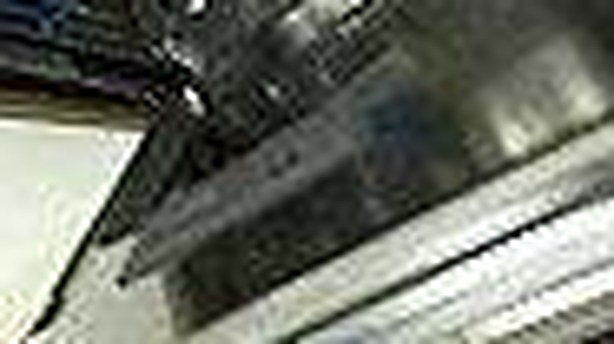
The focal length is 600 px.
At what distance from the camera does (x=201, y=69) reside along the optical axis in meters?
0.879

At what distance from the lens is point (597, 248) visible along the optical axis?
0.160m

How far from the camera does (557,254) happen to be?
16.4 centimetres

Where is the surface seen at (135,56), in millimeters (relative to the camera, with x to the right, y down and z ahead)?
(-222, -152, 820)

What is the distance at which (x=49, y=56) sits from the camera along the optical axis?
73.8 cm

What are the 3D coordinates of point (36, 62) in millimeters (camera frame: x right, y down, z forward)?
(-303, -124, 721)

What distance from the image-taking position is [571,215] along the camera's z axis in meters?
0.161

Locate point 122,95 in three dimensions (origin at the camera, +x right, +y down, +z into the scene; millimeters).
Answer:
(-237, -99, 813)

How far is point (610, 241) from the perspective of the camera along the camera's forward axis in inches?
6.21

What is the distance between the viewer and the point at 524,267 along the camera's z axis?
16.9 cm

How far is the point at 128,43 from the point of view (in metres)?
0.818

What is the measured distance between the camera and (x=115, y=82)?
799 millimetres
